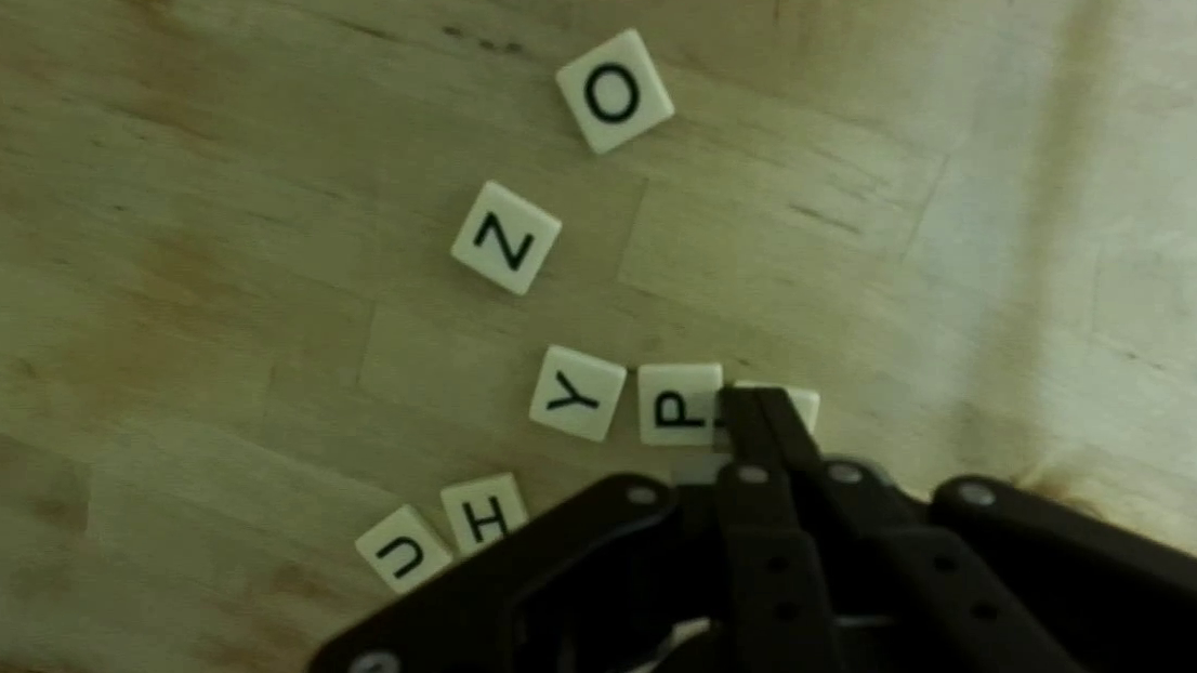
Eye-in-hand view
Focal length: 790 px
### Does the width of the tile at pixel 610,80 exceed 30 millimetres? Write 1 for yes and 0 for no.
0

